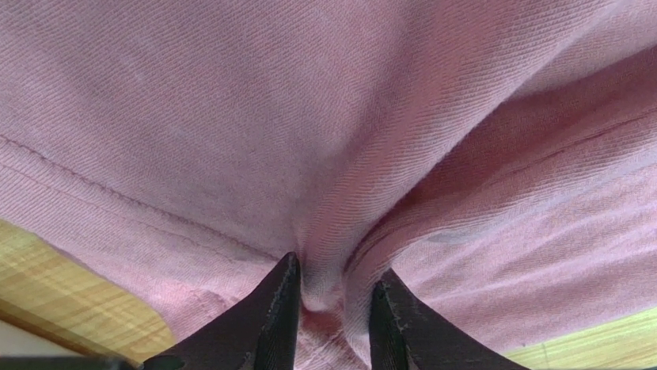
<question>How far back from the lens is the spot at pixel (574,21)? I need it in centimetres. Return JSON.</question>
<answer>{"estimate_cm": 9.2}</answer>
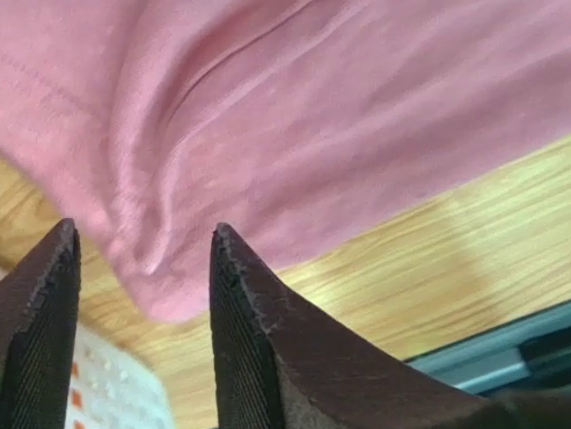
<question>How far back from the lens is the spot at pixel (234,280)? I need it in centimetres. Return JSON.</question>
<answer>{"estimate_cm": 11.0}</answer>
